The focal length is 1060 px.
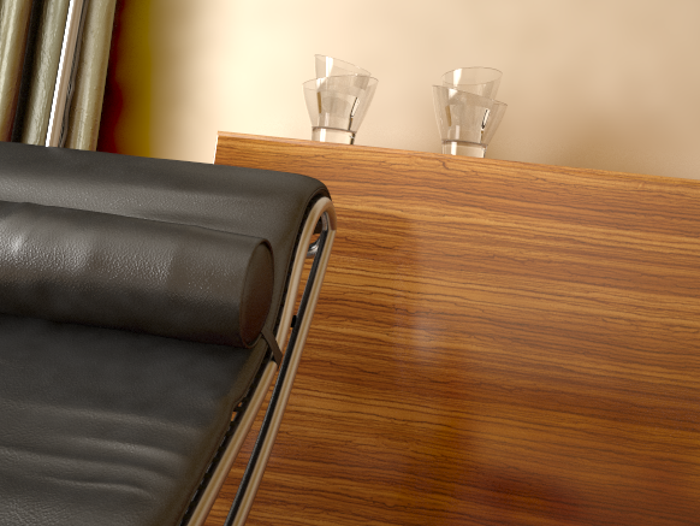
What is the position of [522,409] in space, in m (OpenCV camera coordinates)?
(0.30, 0.25, 1.91)

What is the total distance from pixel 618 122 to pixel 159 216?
1.26 meters

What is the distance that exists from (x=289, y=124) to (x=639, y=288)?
95cm

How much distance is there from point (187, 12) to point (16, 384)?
57.5 inches

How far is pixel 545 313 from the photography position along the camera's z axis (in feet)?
6.26

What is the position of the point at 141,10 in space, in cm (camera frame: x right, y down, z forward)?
(-51, -61, 254)

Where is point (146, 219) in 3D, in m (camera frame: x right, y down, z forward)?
(-0.25, -0.05, 1.30)

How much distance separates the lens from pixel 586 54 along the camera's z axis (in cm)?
233

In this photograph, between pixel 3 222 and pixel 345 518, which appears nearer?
pixel 3 222

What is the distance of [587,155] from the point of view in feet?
7.64

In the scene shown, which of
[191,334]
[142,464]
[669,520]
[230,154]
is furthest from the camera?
[230,154]

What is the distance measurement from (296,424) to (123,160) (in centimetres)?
68

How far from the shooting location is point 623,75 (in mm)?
2316

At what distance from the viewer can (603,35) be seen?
91.6 inches

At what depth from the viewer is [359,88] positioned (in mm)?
2097

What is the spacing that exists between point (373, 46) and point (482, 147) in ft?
1.62

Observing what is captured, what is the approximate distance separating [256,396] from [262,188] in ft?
0.95

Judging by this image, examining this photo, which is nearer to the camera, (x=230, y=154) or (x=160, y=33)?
(x=230, y=154)

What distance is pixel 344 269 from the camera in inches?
77.9

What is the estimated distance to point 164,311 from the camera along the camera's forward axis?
1247mm

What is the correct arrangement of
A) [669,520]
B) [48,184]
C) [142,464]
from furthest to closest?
[669,520] > [48,184] > [142,464]

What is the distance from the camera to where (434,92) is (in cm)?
208

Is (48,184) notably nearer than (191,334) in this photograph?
No
